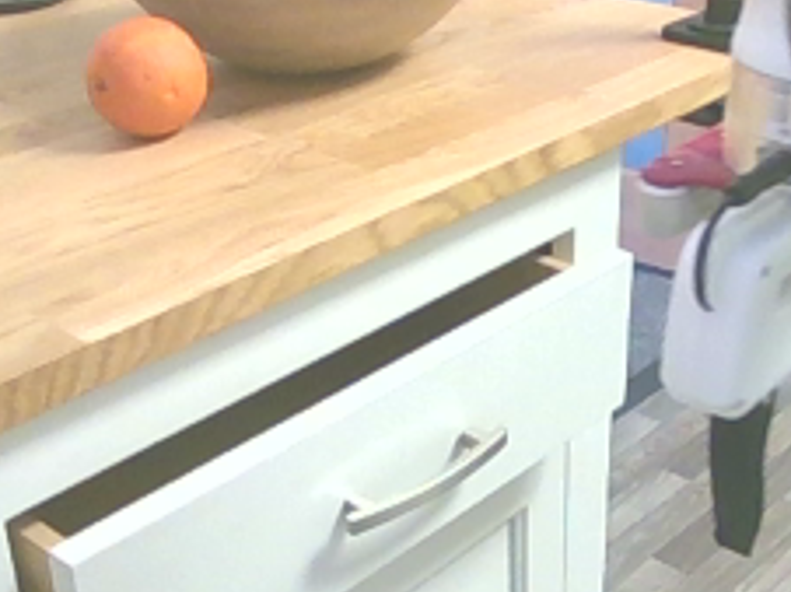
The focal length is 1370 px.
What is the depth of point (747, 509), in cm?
62.5
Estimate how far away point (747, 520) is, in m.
0.63
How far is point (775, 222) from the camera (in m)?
0.54
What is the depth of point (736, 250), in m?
0.53
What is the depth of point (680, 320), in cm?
54.5
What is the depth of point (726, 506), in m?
0.63
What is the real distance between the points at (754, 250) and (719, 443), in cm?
11.9
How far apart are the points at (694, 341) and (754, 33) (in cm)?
12.6
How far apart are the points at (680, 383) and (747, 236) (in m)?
0.07
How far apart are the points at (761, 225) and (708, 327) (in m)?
0.04
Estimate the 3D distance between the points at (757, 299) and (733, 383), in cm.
3.5
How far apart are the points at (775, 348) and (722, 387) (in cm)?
3.6
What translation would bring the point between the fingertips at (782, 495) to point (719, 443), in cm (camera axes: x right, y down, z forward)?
-4.1, -2.9, -5.5
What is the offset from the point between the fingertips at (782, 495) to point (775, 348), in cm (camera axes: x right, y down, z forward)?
-2.8, -7.1, -10.7
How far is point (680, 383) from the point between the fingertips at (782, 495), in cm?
14.5
